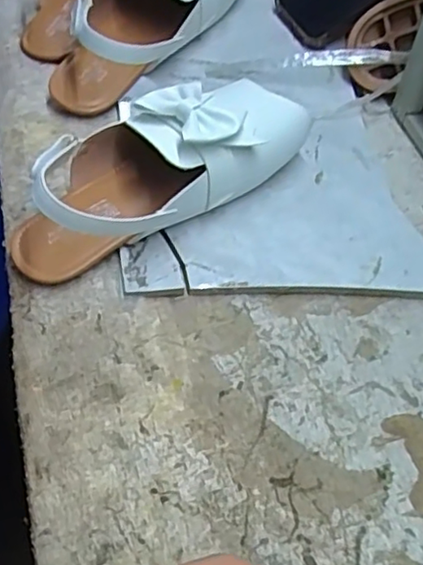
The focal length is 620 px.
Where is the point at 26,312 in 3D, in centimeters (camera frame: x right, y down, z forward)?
(-11.7, 1.9, 38.0)

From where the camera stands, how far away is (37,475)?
0.32 m

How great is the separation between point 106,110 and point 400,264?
24.3 cm

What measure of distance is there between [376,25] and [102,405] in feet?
1.13

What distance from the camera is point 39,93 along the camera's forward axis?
1.627ft

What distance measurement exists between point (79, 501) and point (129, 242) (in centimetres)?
16.6

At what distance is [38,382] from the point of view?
1.159 ft

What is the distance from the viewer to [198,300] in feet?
1.29

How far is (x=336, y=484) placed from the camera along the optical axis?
33.4 cm

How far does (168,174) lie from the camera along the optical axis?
43.7cm

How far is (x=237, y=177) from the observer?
406 mm

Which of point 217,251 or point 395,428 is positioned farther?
point 217,251

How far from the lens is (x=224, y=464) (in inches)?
13.19

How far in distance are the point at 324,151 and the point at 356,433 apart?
0.21m

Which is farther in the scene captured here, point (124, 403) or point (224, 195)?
point (224, 195)

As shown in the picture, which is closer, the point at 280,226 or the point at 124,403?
the point at 124,403

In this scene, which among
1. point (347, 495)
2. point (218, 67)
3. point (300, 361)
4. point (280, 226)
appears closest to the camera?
point (347, 495)

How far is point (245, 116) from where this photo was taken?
1.302 ft

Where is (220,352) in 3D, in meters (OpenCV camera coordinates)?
(0.004, 0.042, 0.374)

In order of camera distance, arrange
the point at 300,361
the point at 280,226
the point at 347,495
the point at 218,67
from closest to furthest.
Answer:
1. the point at 347,495
2. the point at 300,361
3. the point at 280,226
4. the point at 218,67

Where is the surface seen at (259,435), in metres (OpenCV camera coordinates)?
(0.025, 0.084, 0.346)

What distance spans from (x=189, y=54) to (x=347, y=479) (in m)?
0.35

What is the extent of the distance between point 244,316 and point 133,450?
10.9 centimetres
